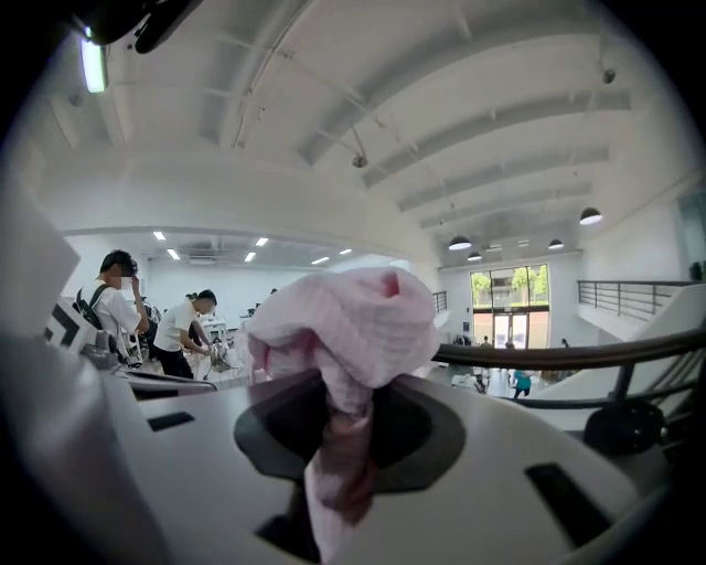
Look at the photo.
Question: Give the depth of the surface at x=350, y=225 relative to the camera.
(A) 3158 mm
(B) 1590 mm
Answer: A

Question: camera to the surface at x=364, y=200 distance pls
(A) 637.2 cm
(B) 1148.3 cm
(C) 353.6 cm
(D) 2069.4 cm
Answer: C

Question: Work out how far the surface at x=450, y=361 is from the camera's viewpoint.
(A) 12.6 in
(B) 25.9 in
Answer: B

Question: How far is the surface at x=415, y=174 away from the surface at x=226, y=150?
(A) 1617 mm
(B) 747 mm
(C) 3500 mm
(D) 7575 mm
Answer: C

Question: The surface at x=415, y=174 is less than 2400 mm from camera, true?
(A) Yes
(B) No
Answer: B

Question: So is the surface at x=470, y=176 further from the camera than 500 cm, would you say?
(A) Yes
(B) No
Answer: B

